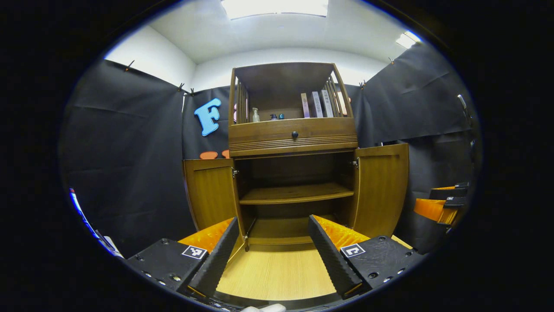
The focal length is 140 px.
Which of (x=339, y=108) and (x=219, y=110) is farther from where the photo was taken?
(x=219, y=110)

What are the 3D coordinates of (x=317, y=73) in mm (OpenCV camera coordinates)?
(242, -547, 625)

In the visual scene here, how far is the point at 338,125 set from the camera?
1.675 feet

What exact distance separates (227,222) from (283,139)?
17.22 inches

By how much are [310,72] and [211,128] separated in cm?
84.2

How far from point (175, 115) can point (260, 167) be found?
32.92 inches

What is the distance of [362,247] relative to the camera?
2.45 inches

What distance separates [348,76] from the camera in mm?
1095

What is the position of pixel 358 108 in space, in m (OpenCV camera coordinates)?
(0.765, -0.512, 1.034)

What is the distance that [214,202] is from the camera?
15.91 inches

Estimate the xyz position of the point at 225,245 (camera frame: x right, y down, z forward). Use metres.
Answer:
(-0.045, 0.090, 0.096)

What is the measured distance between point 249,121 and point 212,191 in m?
0.632

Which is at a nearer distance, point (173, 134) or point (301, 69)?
point (301, 69)

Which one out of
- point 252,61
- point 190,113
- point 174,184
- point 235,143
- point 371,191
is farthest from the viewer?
point 252,61

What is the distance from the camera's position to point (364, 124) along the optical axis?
105.6 cm

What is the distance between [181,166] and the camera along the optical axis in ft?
2.904

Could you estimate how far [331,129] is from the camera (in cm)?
51.5

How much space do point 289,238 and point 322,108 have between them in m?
0.858

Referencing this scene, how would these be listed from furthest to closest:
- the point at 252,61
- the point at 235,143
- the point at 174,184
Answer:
1. the point at 252,61
2. the point at 174,184
3. the point at 235,143

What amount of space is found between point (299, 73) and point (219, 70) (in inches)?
48.11

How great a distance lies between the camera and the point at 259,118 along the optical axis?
2.918 ft

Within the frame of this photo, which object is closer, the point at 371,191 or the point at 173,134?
the point at 371,191

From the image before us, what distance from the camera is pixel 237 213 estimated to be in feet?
1.779
